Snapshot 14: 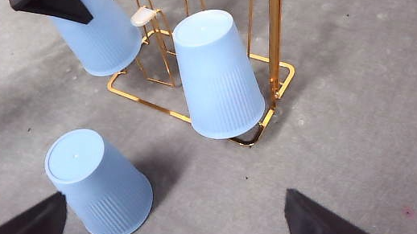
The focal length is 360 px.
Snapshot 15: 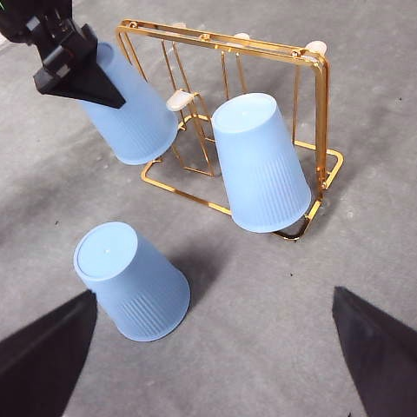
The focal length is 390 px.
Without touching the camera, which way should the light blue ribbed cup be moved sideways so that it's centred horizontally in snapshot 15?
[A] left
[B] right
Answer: B
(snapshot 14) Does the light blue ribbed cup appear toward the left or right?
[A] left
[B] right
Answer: A
